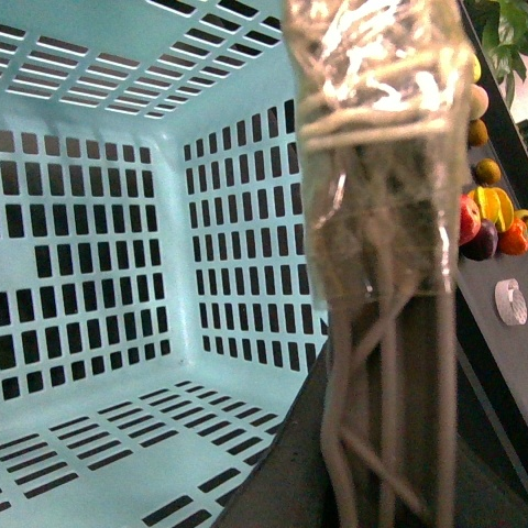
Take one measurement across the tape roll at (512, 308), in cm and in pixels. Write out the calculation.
Real span ≈ 10.0 cm
Edges: (505, 281), (516, 325)
Span in pixels = √((516 - 505)² + (325 - 281)²) = 45 px
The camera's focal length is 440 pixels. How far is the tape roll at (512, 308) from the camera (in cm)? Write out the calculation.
Depth = focal length × real span / span in pixels = 440 × 10.0 / 45 = 97.8 cm
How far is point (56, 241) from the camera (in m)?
0.298
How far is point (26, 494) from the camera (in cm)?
21.5
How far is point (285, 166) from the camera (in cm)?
29.1
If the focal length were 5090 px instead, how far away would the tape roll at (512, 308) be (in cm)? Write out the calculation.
Depth = focal length × real span / span in pixels = 5090 × 10.0 / 45 = 1131.1 cm
